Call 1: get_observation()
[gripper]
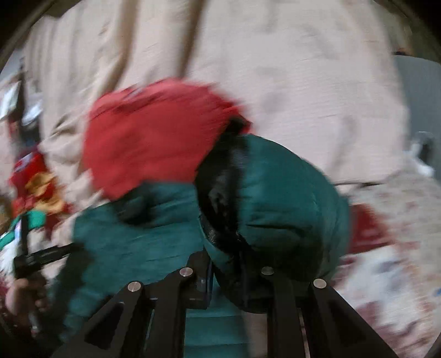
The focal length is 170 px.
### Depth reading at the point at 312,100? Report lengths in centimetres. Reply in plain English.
It's roughly 32.6 cm from the lens.

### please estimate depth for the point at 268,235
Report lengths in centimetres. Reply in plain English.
8.2 cm.

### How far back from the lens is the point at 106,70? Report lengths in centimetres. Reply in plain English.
It's 36.8 cm away.

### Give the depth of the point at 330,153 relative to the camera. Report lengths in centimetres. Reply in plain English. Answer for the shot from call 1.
It's roughly 31.4 cm from the lens.

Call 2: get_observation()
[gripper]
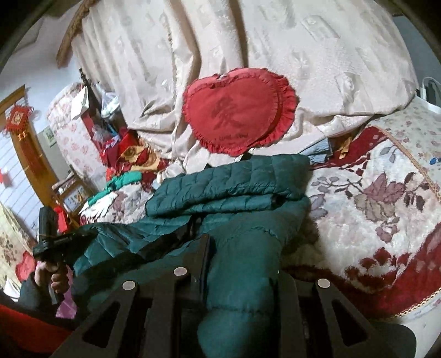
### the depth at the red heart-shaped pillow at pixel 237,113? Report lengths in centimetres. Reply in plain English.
Estimated at 55.1 cm.

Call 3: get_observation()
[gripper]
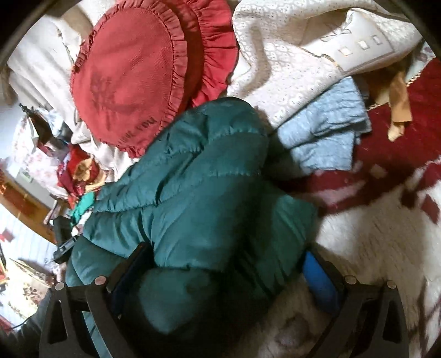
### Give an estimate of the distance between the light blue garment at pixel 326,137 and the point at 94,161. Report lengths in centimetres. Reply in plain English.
Around 96.4 cm.

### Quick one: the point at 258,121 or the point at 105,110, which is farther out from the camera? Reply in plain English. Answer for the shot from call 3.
It would be the point at 105,110.

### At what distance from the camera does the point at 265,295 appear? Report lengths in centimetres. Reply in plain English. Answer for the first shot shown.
I'd say 6.1 cm.

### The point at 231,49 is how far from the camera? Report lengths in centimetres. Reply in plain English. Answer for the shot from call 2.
Roughly 52.3 cm from the viewpoint.

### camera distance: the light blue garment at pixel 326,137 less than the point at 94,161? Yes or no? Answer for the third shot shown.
yes

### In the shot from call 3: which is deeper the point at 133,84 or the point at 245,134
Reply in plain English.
The point at 133,84.

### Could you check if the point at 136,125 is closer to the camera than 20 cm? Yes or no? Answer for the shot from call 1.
no

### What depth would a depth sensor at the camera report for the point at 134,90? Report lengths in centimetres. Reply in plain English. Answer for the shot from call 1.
The point at 134,90 sits about 32.1 cm away.

